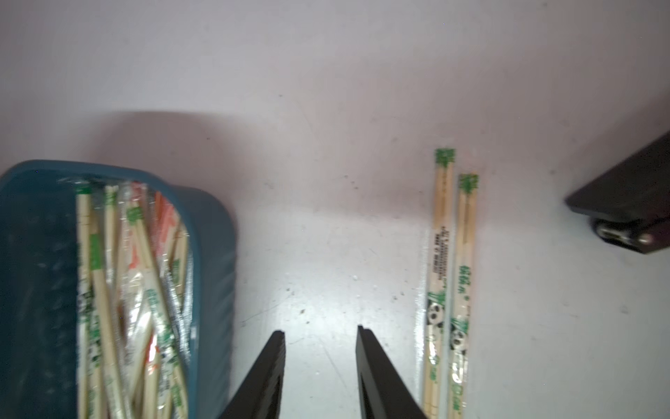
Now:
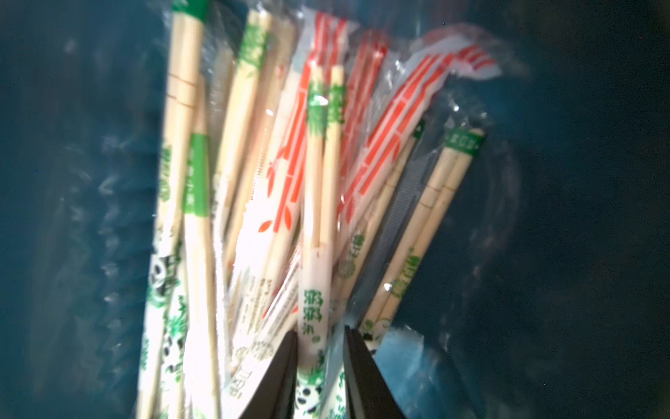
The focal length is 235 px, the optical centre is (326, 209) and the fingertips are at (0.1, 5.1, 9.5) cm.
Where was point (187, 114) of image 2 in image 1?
[87, 227]
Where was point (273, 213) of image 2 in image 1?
[131, 260]
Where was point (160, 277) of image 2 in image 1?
[82, 305]
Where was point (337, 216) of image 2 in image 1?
[154, 255]
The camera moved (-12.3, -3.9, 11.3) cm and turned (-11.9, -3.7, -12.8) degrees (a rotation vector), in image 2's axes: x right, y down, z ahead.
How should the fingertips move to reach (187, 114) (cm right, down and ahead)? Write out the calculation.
Match in image 1: (87, 227)
Lens distortion: small
Corrected for the turn = (87, 227) rotated by (11.9, 3.7, 12.8) degrees = (117, 128)
Parallax in x = 117 - 187 = -70 px
Pixels from centre = 117 - 326 = -209 px
Depth = (focal length * move right - pixels from centre * move ahead) / parallax = (235 * (-12.3) - (-209) * 11.3) / (-70) = (-2890.5 - (-2361.7)) / (-70) = -528.8 / (-70) = 7.6 cm
Right of the camera ~ -4.5 cm
Down from the camera ~ -2.9 cm
Offset = (right, down, depth) - fingertips = (-4.5, -2.9, 7.6) - (0.1, 5.1, 9.5) = (-4.6, -8.0, -1.9) cm
Between the fingers? no
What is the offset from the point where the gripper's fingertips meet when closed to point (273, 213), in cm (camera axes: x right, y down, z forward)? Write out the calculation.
Match in image 1: (131, 260)
Lens distortion: small
Corrected for the turn = (131, 260) rotated by (11.9, 3.7, 12.8) degrees = (155, 169)
Parallax in x = 155 - 273 = -118 px
Pixels from centre = 155 - 326 = -171 px
Depth = (focal length * move right - pixels from centre * move ahead) / parallax = (235 * (-12.3) - (-171) * 11.3) / (-118) = (-2890.5 - (-1932.3)) / (-118) = -958.2 / (-118) = 8.1 cm
Right of the camera = (x - centre x) * depth / focal length = (273 - 326) * 8.1 / 235 = -1.8 cm
Down from the camera = (y - centre y) * depth / focal length = (213 - 209) * 8.1 / 235 = 0.1 cm
Offset = (right, down, depth) - fingertips = (-1.8, 0.1, 8.1) - (0.1, 5.1, 9.5) = (-1.9, -5.0, -1.4) cm
Between the fingers? no
